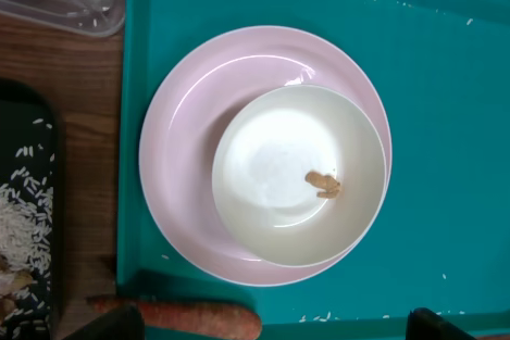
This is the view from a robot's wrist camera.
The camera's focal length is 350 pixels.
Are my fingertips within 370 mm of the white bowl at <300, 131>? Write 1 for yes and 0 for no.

1

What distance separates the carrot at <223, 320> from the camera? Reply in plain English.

Roughly 258 mm.

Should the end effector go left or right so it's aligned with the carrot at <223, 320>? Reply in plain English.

It's left for the carrot at <223, 320>.

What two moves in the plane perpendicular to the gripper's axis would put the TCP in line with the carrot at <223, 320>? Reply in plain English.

It's 38 mm left and 123 mm down in the gripper's frame.

